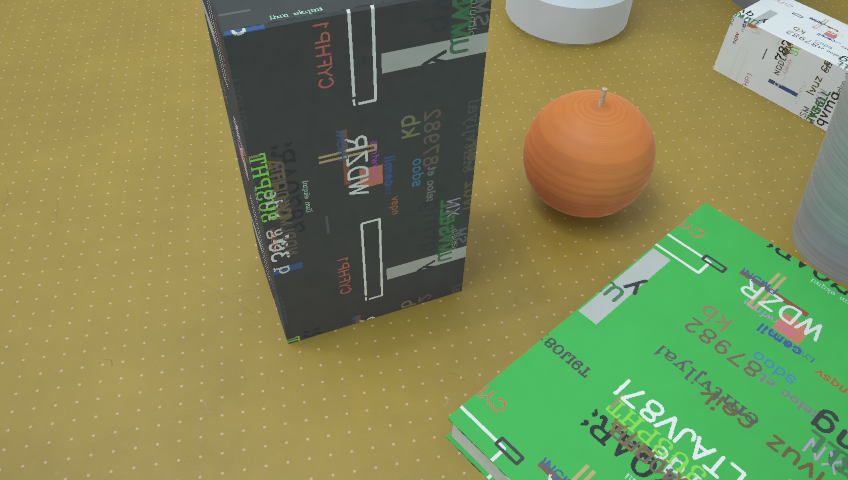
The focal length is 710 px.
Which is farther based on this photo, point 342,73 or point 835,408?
point 835,408

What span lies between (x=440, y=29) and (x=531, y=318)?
156 mm

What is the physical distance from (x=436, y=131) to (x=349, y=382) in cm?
12.0

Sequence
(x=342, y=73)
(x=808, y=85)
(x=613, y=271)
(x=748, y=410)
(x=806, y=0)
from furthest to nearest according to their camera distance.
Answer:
(x=806, y=0) > (x=808, y=85) > (x=613, y=271) > (x=748, y=410) > (x=342, y=73)

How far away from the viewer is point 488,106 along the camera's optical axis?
1.469 feet

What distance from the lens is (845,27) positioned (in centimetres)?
44.1

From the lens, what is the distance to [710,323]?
31.7cm

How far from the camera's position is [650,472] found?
26.9 cm

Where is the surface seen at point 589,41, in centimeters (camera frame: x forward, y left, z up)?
(49.1, -11.5, 13.8)

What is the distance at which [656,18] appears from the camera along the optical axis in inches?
20.64

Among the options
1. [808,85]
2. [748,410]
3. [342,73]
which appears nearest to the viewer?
[342,73]

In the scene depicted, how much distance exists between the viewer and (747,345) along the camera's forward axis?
1.014 ft

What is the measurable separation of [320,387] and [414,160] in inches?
4.36

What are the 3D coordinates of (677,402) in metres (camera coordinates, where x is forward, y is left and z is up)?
(0.289, -0.104, -0.067)

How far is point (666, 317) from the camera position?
0.32 m

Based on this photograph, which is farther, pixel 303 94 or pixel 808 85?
pixel 808 85

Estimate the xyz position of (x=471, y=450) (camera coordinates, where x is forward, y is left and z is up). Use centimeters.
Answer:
(28.6, -1.9, -8.5)

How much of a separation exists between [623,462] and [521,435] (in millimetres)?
40

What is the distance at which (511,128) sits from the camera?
43.3 cm

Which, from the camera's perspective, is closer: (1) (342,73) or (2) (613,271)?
(1) (342,73)

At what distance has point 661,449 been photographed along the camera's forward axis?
27.5cm

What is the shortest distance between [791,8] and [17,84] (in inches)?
19.66

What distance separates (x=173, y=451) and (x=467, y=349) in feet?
0.43
